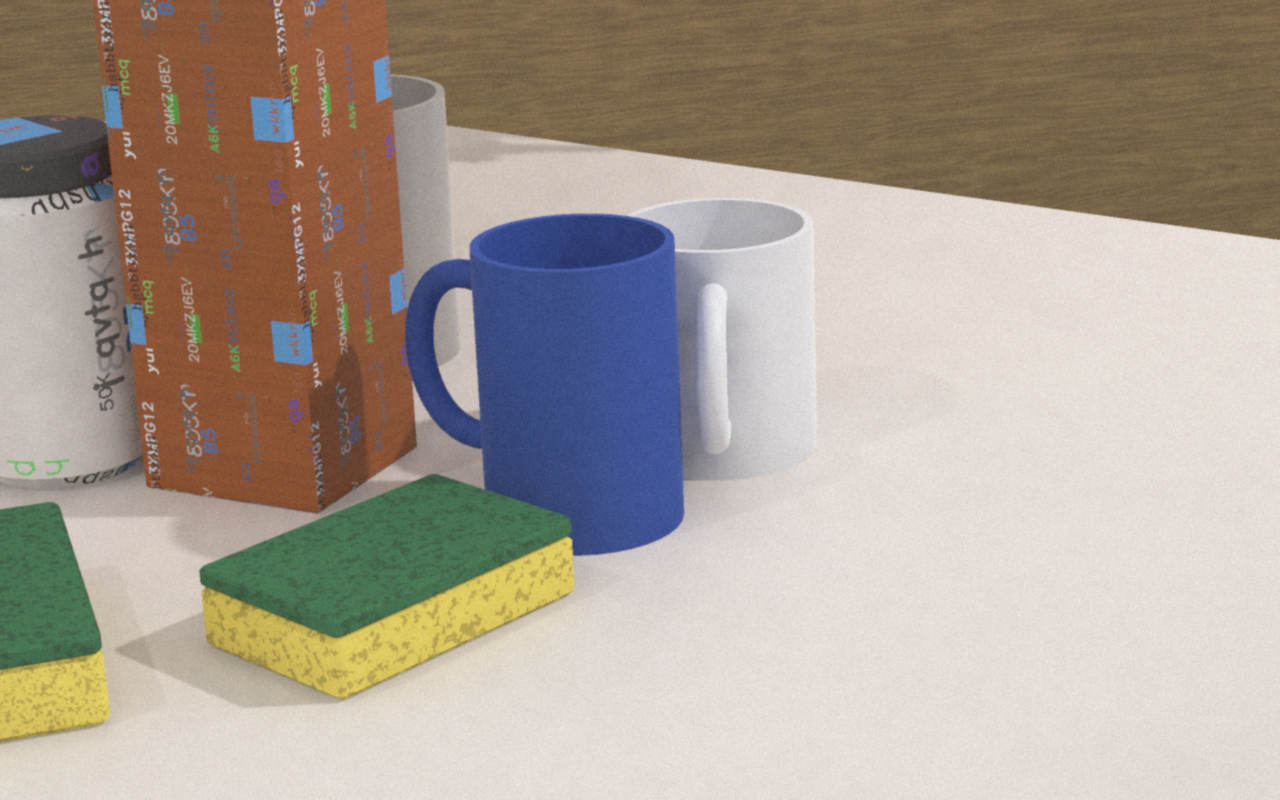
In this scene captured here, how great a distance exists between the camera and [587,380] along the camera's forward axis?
2.756 feet

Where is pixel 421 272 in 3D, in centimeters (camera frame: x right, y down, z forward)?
(-8.6, -5.0, 102.9)

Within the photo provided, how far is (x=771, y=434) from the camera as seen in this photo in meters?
0.92

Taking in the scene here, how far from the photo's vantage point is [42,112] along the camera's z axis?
3398 mm

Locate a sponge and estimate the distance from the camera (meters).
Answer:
(386, 583), 0.779 meters

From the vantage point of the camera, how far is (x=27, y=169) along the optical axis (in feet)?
2.93

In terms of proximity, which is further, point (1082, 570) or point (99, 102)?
point (99, 102)

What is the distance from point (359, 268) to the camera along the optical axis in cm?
90.9

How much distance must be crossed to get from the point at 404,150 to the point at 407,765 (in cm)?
34.6

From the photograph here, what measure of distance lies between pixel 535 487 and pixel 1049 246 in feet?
1.29

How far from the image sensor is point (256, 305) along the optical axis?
2.904 feet

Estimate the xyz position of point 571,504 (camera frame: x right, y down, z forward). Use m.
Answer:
(-0.022, 0.034, 0.854)

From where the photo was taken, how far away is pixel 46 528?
0.82 m

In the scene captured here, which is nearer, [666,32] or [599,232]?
[599,232]

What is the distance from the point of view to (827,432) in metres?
0.96

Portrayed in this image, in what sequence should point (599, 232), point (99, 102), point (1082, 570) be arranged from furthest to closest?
point (99, 102)
point (599, 232)
point (1082, 570)

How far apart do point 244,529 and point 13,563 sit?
110mm

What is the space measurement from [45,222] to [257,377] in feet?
0.30
